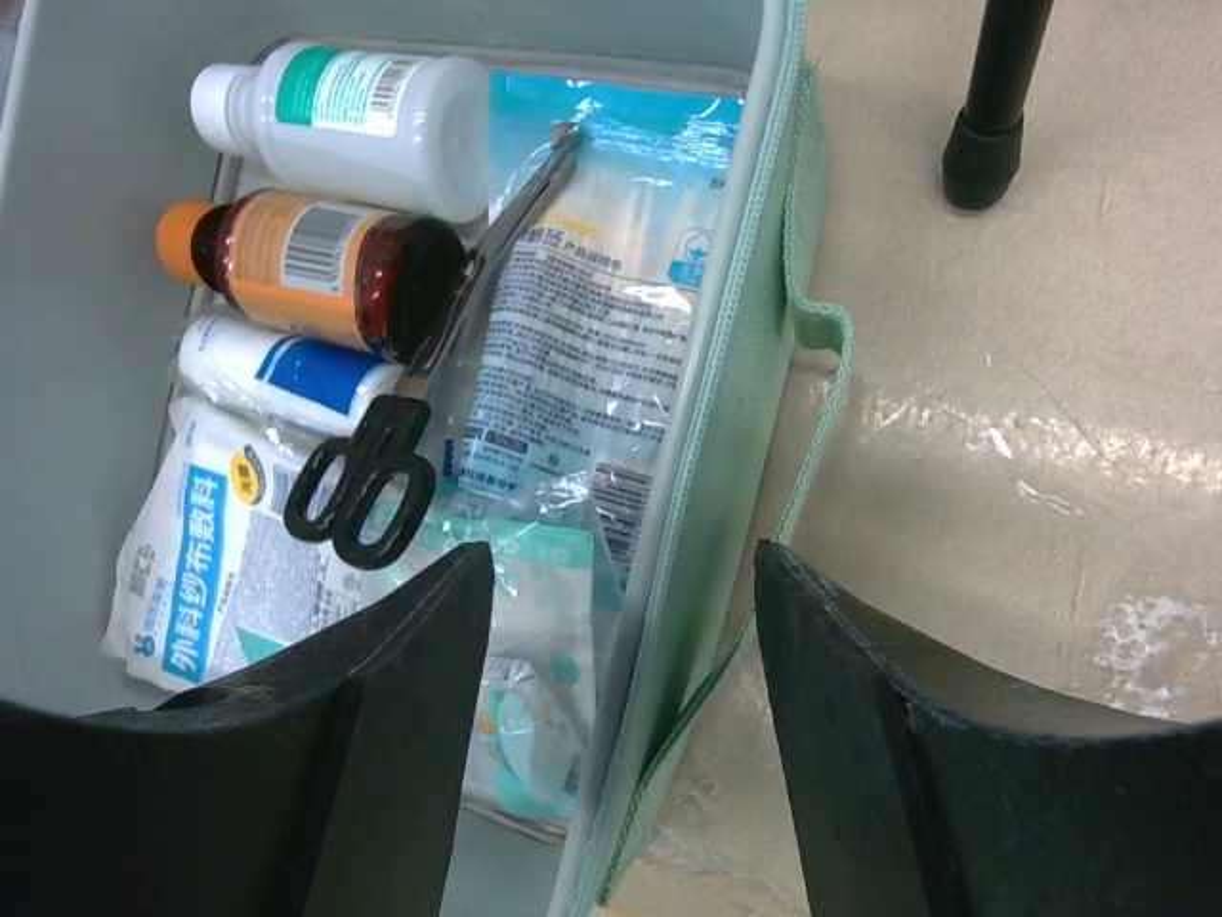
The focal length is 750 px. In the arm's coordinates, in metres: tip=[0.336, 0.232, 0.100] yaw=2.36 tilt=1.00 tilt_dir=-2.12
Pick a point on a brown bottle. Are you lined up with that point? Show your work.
Brown bottle: at (316, 260)
Going straight down, the gripper lands at: (619, 560)
Gap right in the picture ≈ -0.102 m
Gap up in the picture ≈ 0.082 m
Picture right, in the arm's axes = (cos(yaw), sin(yaw)) = (cos(2.36), sin(2.36)) = (-0.710, 0.704)
Picture up, in the arm's axes = (-sin(yaw), cos(yaw)) = (-0.704, -0.710)
Move = gap right * picture right + gap up * picture up = -0.102 * (-0.710, 0.704) + 0.082 * (-0.704, -0.710) = (0.015, -0.130) m
Target = tip + move = (0.336, 0.232) + (0.015, -0.130) = (0.351, 0.102) m
Distance to move = sqrt(0.015^2 + (-0.130)^2) = 0.131 m
Lined up (within 0.02 m)? 0.131 >= 0.02, so no
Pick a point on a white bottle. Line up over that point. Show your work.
White bottle: at (354, 106)
Going straight down, the gripper lands at: (619, 560)
Gap right in the picture ≈ -0.087 m
Gap up in the picture ≈ 0.124 m
Picture right, in the arm's axes = (cos(yaw), sin(yaw)) = (cos(2.36), sin(2.36)) = (-0.710, 0.704)
Picture up, in the arm's axes = (-sin(yaw), cos(yaw)) = (-0.704, -0.710)
Move = gap right * picture right + gap up * picture up = -0.087 * (-0.710, 0.704) + 0.124 * (-0.704, -0.710) = (-0.026, -0.149) m
Target = tip + move = (0.336, 0.232) + (-0.026, -0.149) = (0.310, 0.083) m
Distance to move = sqrt((-0.026)^2 + (-0.149)^2) = 0.151 m
Already lined up (within 0.02 m)? 0.151 >= 0.02, so no
